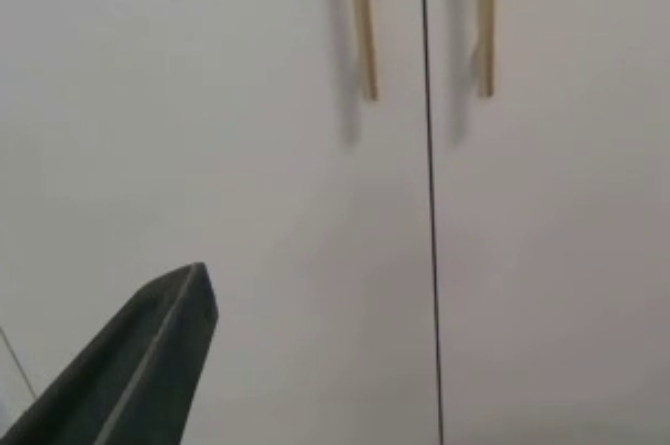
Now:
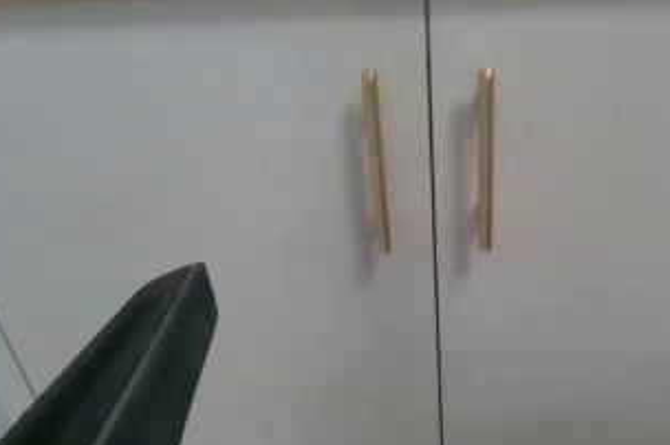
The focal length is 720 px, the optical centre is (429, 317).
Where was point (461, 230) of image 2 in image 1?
[458, 80]
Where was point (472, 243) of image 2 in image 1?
[471, 95]
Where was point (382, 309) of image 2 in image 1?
[369, 182]
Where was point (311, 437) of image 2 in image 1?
[293, 344]
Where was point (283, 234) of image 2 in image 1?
[256, 86]
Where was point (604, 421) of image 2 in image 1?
[618, 326]
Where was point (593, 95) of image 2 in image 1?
out of view
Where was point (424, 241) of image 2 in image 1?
[415, 94]
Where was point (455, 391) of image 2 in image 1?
[451, 286]
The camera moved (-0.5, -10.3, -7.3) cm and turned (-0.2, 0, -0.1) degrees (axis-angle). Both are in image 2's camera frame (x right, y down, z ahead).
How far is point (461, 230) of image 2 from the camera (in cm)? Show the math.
In image 1: (458, 80)
Lens distortion: small
Corrected for the turn = (458, 80) rotated by (0.2, 0, 0.1) degrees = (458, 77)
Parallax in y = 77 − 230 = -153 px
Pixels from centre = 77 − 317 = -240 px
Depth = (focal length × move down − pixels from centre × move ahead) / parallax = (720 × (-10.3) − (-240) × (-7.3)) / (-153) = (-7416 − 1752) / (-153) = -9168 / (-153) = 59.9 cm
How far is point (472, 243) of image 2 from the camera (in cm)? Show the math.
In image 1: (471, 95)
Lens distortion: small
Corrected for the turn = (471, 95) rotated by (0.2, 0, 0.1) degrees = (471, 92)
Parallax in y = 92 − 243 = -151 px
Pixels from centre = 92 − 317 = -225 px
Depth = (focal length × move down − pixels from centre × move ahead) / parallax = (720 × (-10.3) − (-225) × (-7.3)) / (-151) = (-7416 − 1642.5) / (-151) = -9058.5 / (-151) = 60.0 cm
